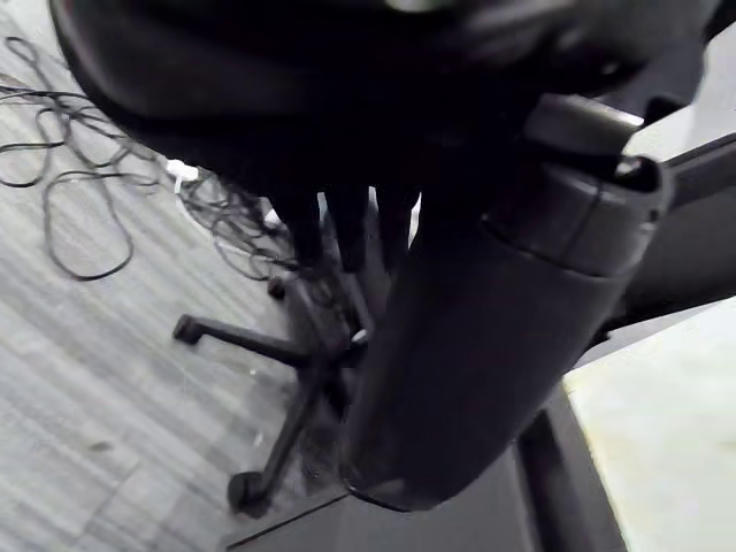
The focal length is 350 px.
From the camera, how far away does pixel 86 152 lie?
718mm

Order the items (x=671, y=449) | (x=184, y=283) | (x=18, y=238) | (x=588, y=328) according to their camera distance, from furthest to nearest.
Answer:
(x=184, y=283), (x=18, y=238), (x=671, y=449), (x=588, y=328)

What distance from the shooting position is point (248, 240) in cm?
96.6

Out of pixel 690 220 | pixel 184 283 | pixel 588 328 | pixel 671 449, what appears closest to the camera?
pixel 588 328

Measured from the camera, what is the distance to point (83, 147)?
71.5cm

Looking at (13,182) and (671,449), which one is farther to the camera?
(13,182)

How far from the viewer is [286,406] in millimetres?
799

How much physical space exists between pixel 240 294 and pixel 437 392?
2.858ft

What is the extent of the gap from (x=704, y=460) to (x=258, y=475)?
0.687 metres

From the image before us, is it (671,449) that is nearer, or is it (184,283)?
(671,449)

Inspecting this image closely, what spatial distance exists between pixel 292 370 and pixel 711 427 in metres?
0.818

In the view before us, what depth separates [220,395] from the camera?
2.278ft

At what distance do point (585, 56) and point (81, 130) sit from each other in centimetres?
100.4

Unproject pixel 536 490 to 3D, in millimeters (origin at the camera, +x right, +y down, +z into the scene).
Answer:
(73, 98, 172)

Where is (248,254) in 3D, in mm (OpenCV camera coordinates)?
(-368, -93, 938)

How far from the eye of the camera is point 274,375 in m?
0.814

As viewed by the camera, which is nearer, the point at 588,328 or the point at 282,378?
the point at 588,328

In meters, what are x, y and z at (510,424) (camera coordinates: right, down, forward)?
(0.023, 0.025, 0.064)

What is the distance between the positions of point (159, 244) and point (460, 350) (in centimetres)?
85.7

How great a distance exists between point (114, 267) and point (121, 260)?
2.1 cm

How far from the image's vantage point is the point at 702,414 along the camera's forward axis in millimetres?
150

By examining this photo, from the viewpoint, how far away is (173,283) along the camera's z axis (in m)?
0.731

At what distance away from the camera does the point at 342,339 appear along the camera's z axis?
2.580 ft
